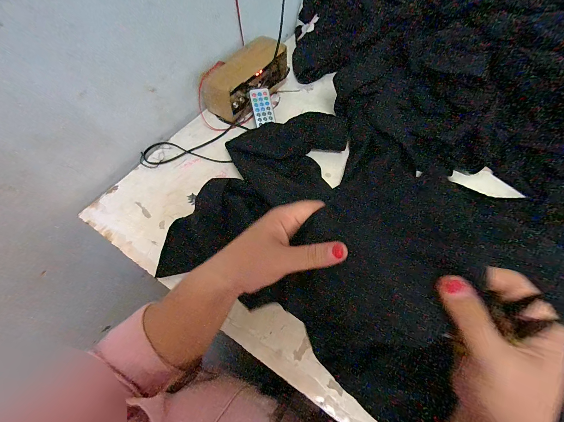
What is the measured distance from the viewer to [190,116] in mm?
518

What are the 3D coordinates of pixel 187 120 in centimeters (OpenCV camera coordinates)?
(-19.5, -18.7, 51.5)

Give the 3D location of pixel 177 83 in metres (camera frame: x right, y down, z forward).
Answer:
(-0.193, -0.234, 0.458)

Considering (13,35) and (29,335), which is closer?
(13,35)

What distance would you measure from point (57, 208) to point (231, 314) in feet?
1.060

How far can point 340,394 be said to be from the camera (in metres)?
0.287

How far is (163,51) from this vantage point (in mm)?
416

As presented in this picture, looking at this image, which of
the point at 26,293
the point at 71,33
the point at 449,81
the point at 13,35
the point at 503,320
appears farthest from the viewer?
the point at 449,81

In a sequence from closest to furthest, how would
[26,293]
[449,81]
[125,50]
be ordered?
[125,50] → [26,293] → [449,81]

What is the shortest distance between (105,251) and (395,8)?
29.14 inches

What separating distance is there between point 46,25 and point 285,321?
0.419m

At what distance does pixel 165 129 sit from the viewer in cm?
48.1

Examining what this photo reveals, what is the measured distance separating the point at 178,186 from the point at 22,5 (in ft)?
0.855

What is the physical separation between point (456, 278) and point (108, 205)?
0.475 metres

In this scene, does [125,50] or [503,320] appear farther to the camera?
[125,50]

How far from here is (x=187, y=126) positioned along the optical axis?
50.5 centimetres

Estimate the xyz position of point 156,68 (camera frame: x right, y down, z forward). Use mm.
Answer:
(-208, -236, 413)

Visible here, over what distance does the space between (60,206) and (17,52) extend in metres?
0.236

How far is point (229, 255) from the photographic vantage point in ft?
0.755

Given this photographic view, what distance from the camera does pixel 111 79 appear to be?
0.358 meters

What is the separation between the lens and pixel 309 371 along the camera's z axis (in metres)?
0.300

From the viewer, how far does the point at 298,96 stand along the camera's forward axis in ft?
1.758

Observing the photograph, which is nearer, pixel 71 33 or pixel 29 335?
pixel 71 33
